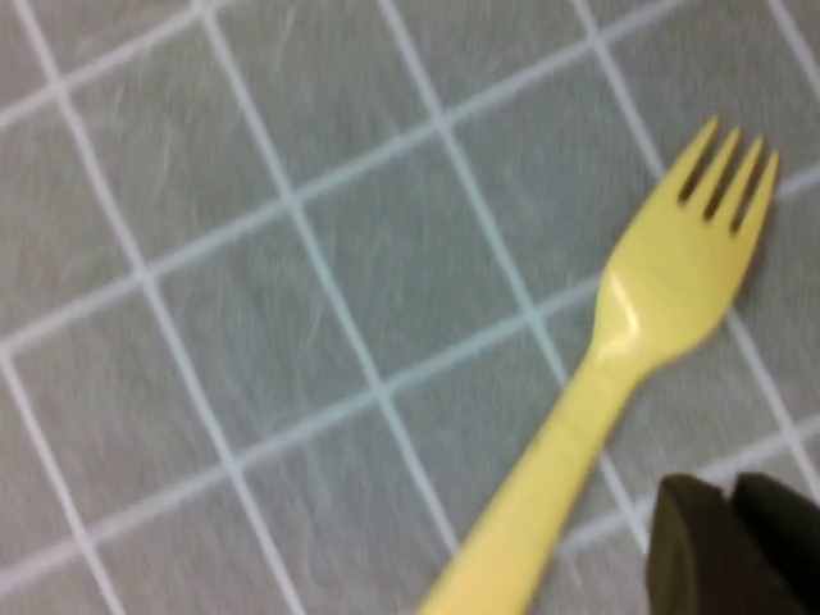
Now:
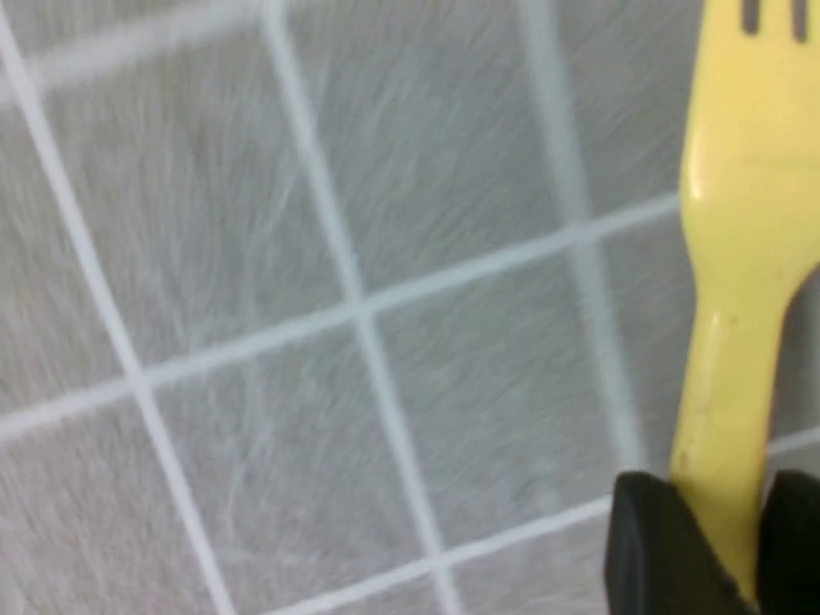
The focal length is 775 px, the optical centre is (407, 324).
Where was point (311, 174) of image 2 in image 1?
[333, 304]
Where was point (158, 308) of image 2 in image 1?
[241, 411]
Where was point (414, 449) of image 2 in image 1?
[436, 494]
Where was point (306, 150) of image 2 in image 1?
[328, 288]
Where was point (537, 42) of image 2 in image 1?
[472, 193]
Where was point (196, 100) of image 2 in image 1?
[253, 269]
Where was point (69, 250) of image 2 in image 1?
[181, 380]
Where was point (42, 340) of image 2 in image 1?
[167, 444]
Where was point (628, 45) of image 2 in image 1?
[536, 183]
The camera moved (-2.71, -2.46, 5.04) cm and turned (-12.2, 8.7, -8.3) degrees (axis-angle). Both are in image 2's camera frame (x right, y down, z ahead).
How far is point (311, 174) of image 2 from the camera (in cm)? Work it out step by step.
Match in image 1: (333, 304)
Lens distortion: small
Corrected for the turn = (333, 304) rotated by (12.2, -8.7, 8.3) degrees = (224, 113)
Shift in x = 224 - 311 = -87 px
Pixels from centre = 224 - 407 = -183 px
Depth = (focal length * move right - pixels from centre * move ahead) / shift = (775 * (-2.71) - (-183) * 5.04) / (-87) = (-2100.25 - (-922.32)) / (-87) = -1177.93 / (-87) = 13.5 cm
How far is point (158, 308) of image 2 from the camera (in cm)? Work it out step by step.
Match in image 1: (241, 411)
Lens distortion: small
Corrected for the turn = (241, 411) rotated by (12.2, -8.7, 8.3) degrees = (113, 211)
Shift in y = 211 - 308 = -97 px
Pixels from centre = 211 - 324 = -113 px
Depth = (focal length * move down - pixels from centre * move ahead) / shift = (775 * (-2.46) - (-113) * 5.04) / (-97) = (-1906.5 - (-569.52)) / (-97) = -1336.98 / (-97) = 13.8 cm
